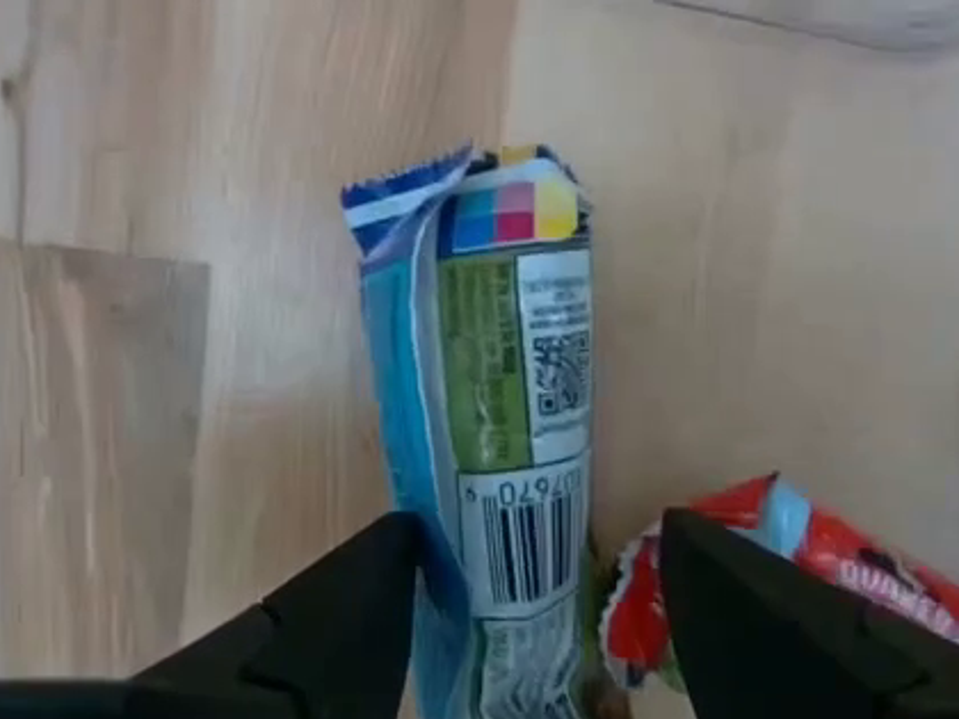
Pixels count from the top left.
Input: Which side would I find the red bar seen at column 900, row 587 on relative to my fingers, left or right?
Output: right
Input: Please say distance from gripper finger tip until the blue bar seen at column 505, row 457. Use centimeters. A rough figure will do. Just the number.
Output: 2
